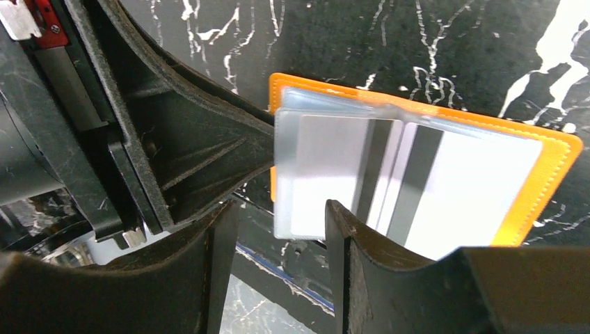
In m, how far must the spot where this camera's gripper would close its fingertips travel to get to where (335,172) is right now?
0.052

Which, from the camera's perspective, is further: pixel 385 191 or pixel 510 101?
pixel 385 191

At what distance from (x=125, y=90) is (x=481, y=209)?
0.560 ft

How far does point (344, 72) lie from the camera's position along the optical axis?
0.169 meters

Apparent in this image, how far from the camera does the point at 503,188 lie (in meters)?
0.145

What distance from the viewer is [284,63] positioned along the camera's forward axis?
0.187 meters

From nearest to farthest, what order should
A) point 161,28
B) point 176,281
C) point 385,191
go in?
point 176,281
point 385,191
point 161,28

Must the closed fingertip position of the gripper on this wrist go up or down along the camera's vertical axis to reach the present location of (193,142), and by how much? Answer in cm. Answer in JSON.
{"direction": "up", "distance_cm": 3.0}

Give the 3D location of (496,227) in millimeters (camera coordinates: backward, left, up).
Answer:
(-156, -105, -30)

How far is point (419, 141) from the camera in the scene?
0.156 meters

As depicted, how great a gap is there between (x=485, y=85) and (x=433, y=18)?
1.54 inches

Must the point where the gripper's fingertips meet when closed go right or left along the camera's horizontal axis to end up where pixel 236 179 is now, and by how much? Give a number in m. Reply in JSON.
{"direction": "left", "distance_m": 0.023}

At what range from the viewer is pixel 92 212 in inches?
4.36

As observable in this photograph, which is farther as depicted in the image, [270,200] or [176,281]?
[270,200]

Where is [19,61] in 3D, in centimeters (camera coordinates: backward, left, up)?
(-8.1, 7.5, 2.9)

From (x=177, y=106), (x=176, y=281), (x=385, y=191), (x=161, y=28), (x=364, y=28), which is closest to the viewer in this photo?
(x=176, y=281)

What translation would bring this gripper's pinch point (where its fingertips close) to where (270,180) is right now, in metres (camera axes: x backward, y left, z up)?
(-0.090, 0.012, 0.009)

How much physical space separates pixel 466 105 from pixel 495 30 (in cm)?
3.4

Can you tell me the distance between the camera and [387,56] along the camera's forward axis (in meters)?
0.154

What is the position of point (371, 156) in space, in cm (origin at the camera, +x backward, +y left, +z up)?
(-17.2, -4.3, 0.8)

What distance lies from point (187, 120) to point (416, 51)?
112 millimetres

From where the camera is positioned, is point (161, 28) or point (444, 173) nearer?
point (444, 173)

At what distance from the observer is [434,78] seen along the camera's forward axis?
14.7 centimetres

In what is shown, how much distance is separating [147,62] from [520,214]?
6.98 inches

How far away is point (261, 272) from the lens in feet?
1.024

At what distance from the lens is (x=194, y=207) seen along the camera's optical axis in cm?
14.3
